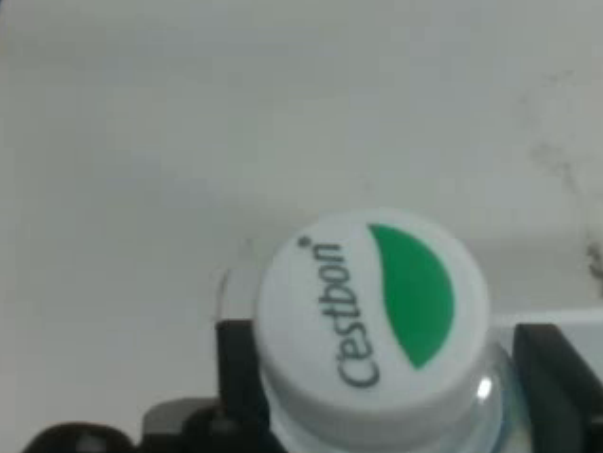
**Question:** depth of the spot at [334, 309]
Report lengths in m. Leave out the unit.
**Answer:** 0.164

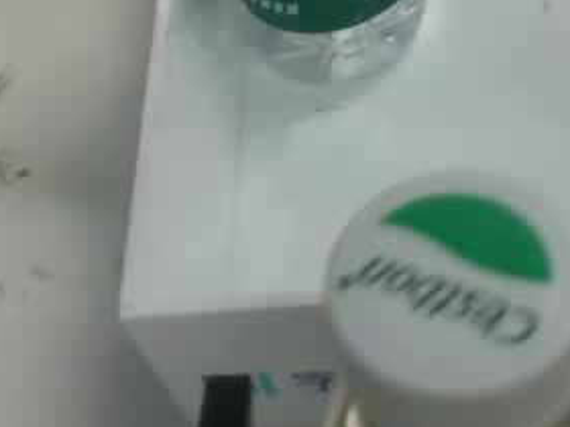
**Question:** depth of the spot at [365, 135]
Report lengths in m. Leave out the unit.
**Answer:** 0.387

